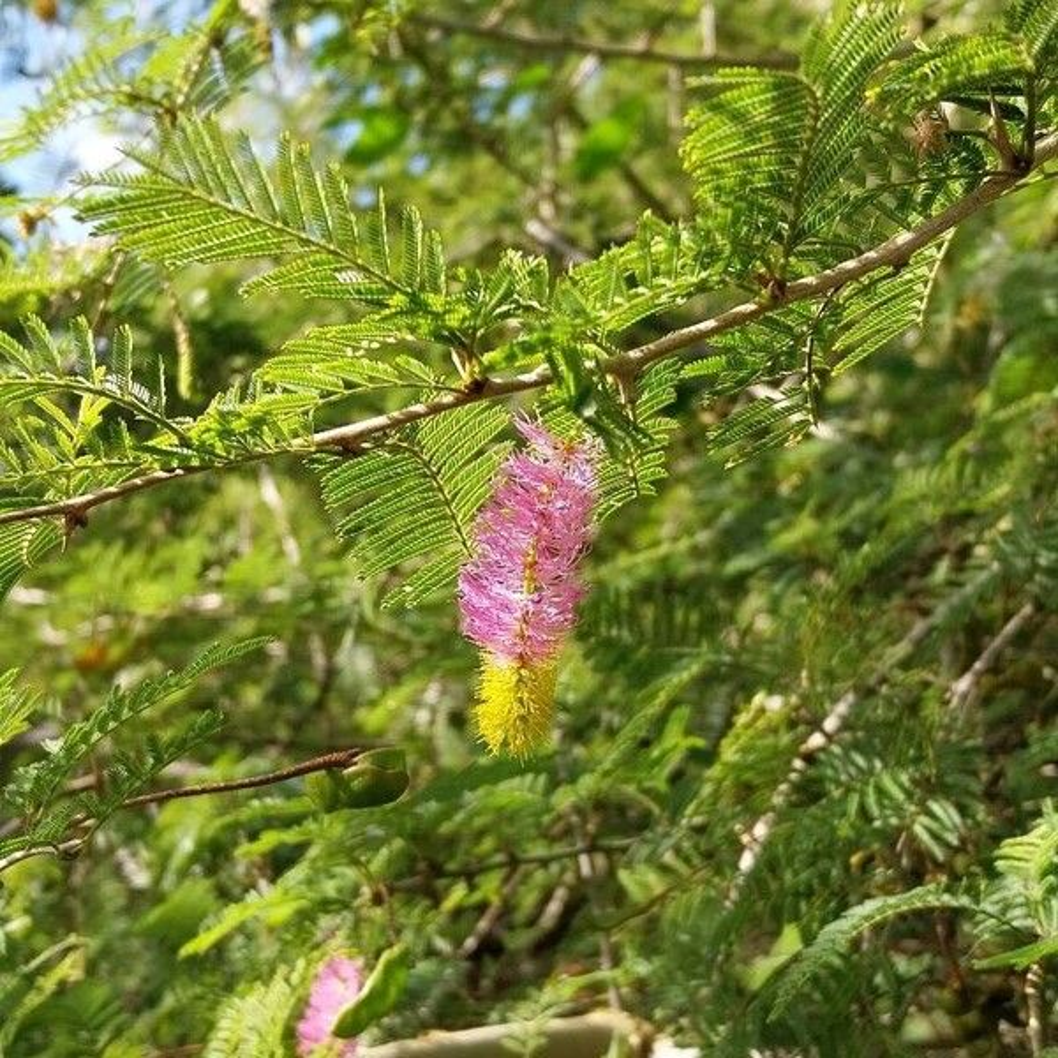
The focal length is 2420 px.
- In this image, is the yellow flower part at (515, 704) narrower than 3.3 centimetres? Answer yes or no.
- yes
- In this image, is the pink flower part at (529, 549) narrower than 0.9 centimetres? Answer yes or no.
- no
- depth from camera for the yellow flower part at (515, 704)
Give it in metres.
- 0.43 metres
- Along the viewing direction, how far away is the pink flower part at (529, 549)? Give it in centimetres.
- 43 centimetres
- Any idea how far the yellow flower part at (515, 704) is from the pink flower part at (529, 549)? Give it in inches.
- 1 inch
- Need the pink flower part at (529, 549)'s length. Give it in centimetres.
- 4 centimetres
